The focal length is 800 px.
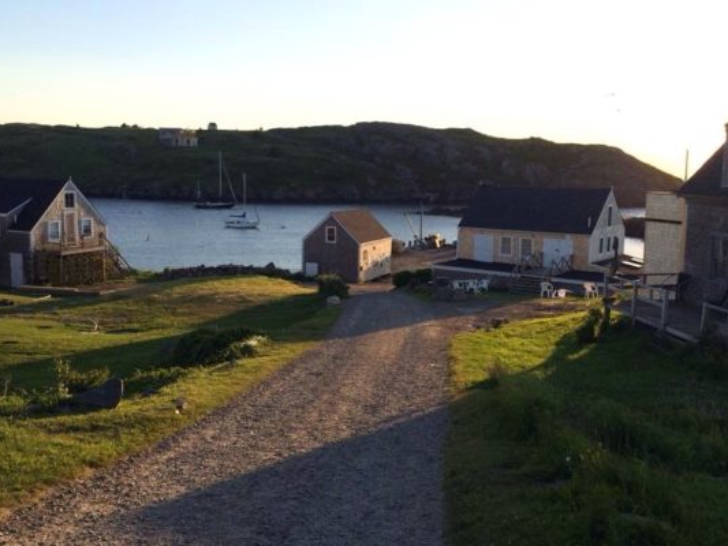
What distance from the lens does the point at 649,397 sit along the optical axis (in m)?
19.1

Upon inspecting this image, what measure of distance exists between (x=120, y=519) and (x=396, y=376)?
11.7 m

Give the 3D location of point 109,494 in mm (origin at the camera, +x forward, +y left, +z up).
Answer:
(12889, 4076, -3562)

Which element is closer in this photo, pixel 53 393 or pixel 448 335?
pixel 53 393

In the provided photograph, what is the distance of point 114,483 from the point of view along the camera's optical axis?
43.8ft

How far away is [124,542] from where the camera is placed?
36.7 feet

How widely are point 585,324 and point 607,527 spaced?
17.7 meters

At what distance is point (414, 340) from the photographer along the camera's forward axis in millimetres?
29711

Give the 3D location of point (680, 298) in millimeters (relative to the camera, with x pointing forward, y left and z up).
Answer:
(30316, -11924, -952)

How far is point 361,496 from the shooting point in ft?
43.1

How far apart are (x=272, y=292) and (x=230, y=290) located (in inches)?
108

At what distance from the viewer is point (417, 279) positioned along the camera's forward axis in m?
56.5

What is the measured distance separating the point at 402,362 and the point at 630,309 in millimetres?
8792

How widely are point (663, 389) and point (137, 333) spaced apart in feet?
80.0

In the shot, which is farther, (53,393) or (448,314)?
(448,314)

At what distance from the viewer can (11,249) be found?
207 ft

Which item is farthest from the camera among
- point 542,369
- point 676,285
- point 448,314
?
point 448,314

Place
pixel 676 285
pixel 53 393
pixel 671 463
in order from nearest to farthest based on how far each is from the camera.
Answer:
1. pixel 671 463
2. pixel 53 393
3. pixel 676 285

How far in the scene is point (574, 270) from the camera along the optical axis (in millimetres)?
57595

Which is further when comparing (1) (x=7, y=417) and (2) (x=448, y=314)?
(2) (x=448, y=314)

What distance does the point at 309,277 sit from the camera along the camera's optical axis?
68.1m

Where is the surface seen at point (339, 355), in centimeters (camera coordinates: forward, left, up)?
(2593, 79, -267)

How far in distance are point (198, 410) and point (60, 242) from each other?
51333 millimetres
